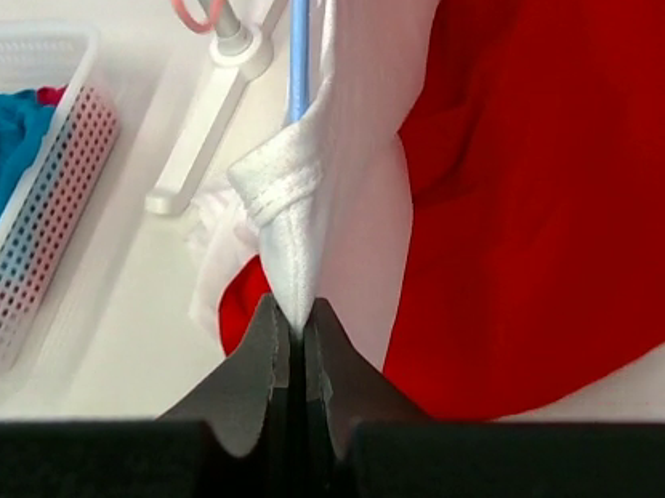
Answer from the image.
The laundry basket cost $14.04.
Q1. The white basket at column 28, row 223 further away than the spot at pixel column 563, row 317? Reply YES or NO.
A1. YES

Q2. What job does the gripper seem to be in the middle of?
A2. Handling laundry at a drying rack

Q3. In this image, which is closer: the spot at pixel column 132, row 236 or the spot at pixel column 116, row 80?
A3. The spot at pixel column 132, row 236

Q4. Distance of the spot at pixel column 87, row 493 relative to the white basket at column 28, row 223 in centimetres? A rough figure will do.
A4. 53 cm

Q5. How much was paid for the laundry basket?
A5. The laundry basket cost $14.04.

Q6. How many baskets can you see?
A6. There is one basket in view.

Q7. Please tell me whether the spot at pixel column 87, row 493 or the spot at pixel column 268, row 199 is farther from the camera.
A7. The spot at pixel column 268, row 199

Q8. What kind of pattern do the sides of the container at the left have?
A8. Its sides are covered in rows of small round holes.

